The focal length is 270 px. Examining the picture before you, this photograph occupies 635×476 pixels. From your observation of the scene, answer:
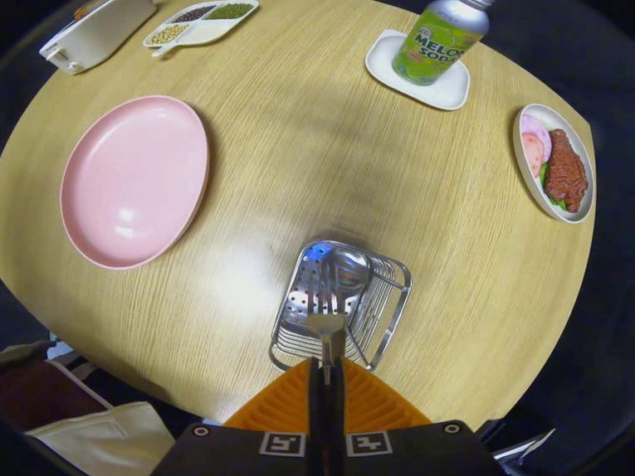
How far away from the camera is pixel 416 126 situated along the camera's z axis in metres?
0.263

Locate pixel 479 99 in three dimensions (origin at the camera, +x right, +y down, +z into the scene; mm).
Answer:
(210, -213, 267)

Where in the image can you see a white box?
[100,27]

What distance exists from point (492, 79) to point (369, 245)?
34.7cm

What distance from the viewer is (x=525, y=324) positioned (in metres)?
0.267

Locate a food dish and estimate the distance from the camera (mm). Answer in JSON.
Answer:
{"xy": [527, 168], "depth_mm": 243}

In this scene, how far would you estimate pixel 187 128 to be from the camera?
238mm

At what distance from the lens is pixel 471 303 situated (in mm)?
265

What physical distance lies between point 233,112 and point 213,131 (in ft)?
0.105

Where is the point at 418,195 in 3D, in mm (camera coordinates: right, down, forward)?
(104, -51, 264)

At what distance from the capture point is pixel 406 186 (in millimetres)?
264

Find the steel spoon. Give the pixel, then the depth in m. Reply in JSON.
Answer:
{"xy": [346, 268], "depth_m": 0.241}

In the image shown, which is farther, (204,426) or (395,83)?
(395,83)

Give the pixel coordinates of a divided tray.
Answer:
[202, 21]

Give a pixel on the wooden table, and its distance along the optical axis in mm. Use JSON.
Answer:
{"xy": [304, 131], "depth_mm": 258}

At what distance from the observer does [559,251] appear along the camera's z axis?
26.9 cm

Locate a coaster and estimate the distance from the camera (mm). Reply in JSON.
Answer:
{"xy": [445, 89], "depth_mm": 262}

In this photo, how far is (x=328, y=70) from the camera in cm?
25.8

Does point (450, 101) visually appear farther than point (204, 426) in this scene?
Yes

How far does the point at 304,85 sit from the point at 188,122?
0.433 ft

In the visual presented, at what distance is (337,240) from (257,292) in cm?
9.7

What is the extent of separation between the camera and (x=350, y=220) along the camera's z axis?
261 mm

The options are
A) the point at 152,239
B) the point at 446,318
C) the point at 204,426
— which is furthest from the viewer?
the point at 446,318
